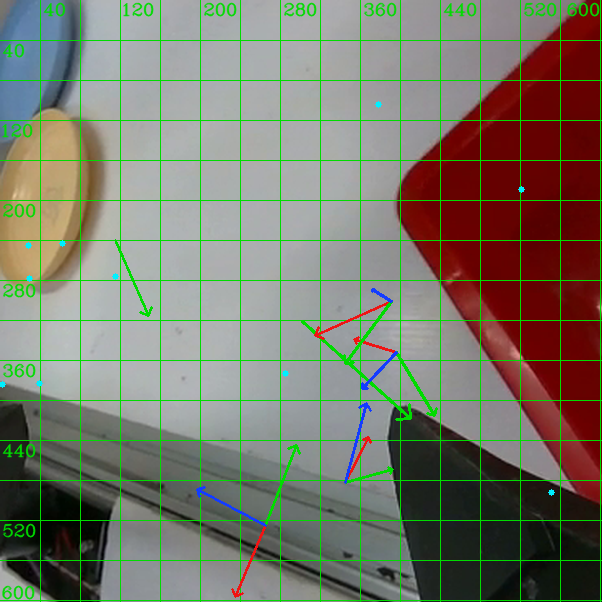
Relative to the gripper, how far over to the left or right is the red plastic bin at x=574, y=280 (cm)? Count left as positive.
-17.2
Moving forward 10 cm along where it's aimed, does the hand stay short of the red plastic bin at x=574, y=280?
Yes.
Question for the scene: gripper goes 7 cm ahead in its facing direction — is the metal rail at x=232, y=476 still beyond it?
Yes.
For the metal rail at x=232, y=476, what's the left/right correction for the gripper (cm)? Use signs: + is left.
-0.7
